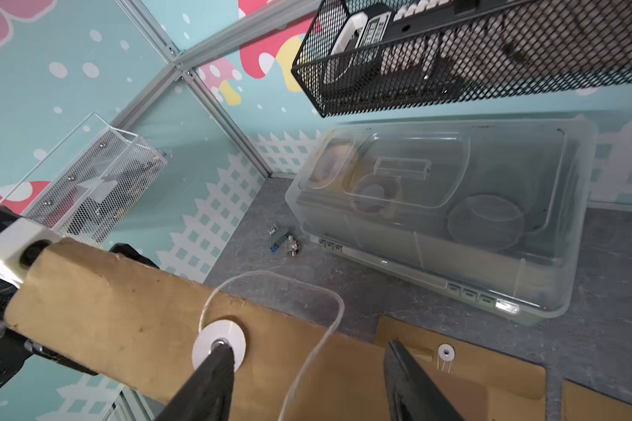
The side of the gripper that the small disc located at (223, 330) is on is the left.
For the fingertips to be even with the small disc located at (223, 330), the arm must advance 2.3 centimetres.
